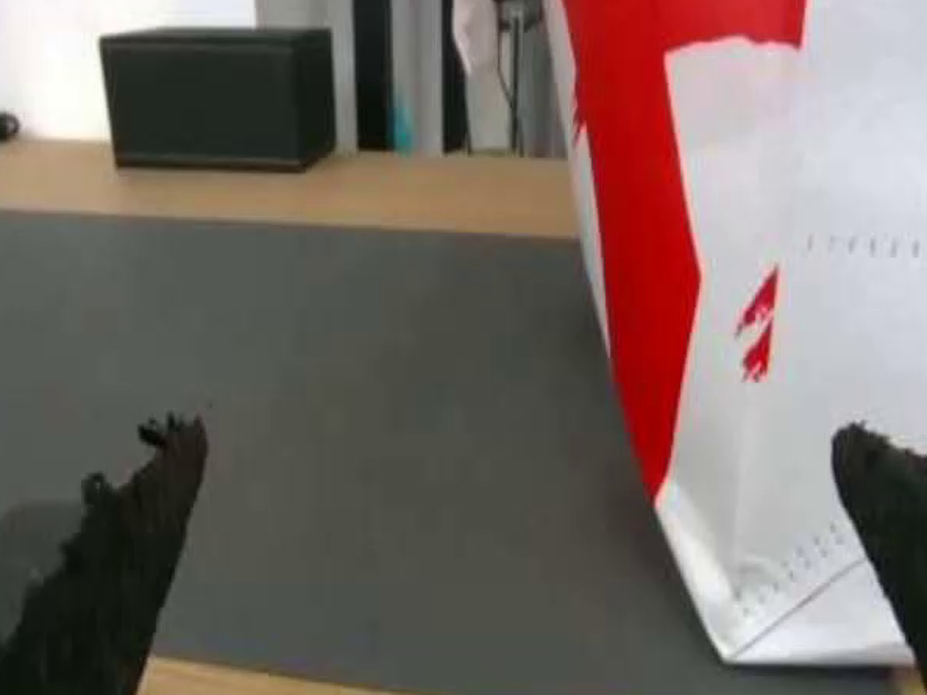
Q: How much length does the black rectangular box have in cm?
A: I'd say 22.2 cm.
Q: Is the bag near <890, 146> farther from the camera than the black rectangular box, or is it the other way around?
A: the black rectangular box
